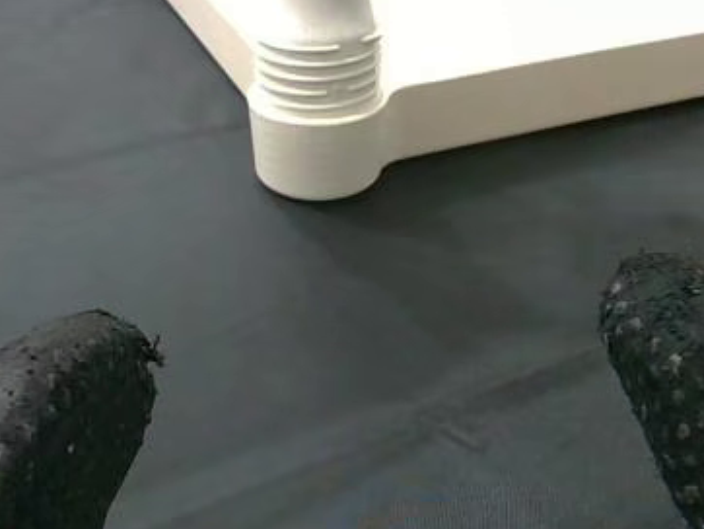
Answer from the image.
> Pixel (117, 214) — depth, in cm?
30.2 cm
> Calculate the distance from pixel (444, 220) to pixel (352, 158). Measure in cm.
4.2 cm
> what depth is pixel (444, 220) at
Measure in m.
0.303 m
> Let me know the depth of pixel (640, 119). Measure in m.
0.377 m
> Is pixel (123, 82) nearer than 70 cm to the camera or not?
yes
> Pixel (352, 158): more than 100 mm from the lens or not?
yes
